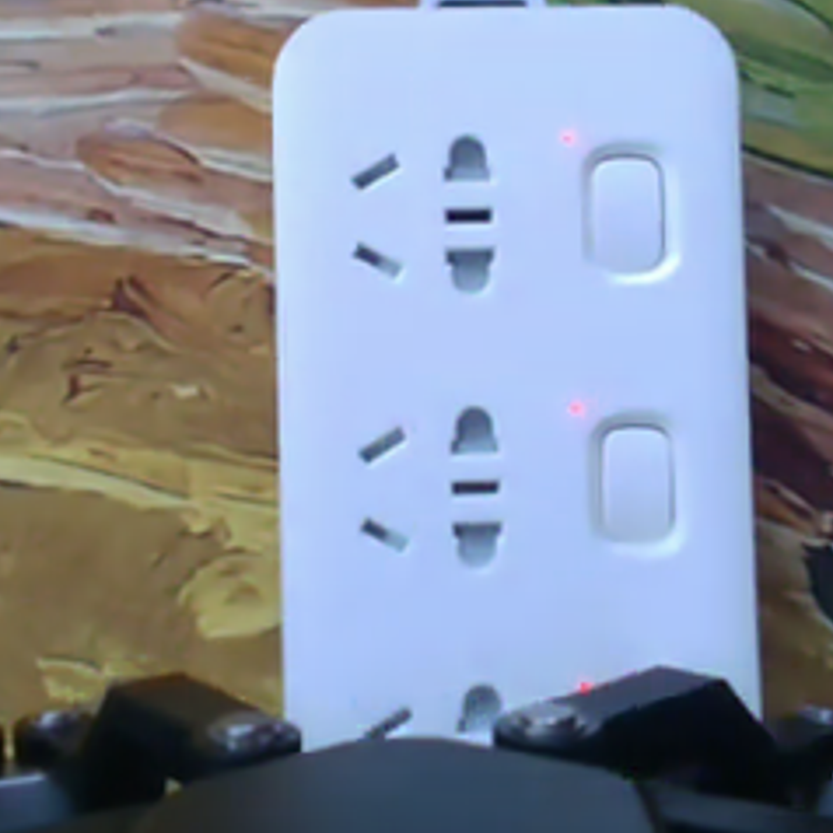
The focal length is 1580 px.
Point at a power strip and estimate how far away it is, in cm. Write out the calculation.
Position in the image: (519, 491)
Opposite edges: (280, 367), (745, 354)
Size in pixels = sqrt((745 - 280)**2 + (367 - 354)**2) = 465 px
Physical size ~ 7.2 cm
Distance from the camera = focal length * physical size / size in pixels = 1580 * 7.2 / 465 = 24.5 cm
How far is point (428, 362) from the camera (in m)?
0.241
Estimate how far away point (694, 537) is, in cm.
24.4
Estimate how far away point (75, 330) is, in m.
0.266
